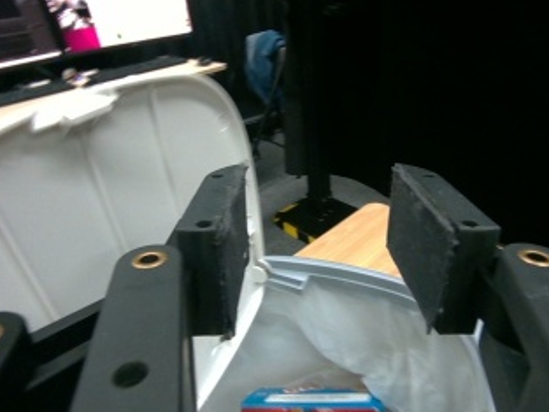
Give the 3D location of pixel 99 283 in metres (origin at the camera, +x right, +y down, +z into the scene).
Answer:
(-0.063, 0.028, 0.139)

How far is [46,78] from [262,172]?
1.170m

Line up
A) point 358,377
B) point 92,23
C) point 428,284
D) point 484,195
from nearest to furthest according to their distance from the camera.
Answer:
point 428,284 → point 358,377 → point 484,195 → point 92,23

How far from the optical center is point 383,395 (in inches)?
8.84

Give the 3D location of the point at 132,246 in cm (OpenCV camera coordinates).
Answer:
(-5.6, 1.6, 15.2)

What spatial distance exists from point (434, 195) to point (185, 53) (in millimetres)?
2256

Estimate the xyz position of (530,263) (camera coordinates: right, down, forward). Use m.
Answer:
(0.049, 0.011, 0.070)

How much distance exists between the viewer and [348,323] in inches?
9.08

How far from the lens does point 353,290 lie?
0.726 ft

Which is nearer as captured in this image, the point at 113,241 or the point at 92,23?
the point at 113,241

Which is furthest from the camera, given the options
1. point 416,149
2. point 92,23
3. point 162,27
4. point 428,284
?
point 162,27

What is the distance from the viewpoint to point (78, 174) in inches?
5.02

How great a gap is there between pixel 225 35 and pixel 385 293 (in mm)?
2347

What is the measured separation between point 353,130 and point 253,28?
116.3cm

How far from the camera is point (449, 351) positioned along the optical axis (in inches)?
7.65

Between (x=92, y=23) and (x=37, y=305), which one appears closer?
(x=37, y=305)

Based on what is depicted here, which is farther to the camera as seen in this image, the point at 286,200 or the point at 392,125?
the point at 286,200

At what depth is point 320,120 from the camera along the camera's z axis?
65.52 inches

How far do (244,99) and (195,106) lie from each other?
7.356 ft

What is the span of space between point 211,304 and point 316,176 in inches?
68.48

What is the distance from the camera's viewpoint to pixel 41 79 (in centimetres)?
167.0

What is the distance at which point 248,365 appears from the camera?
0.277 m

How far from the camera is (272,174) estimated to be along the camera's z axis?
2.300 meters
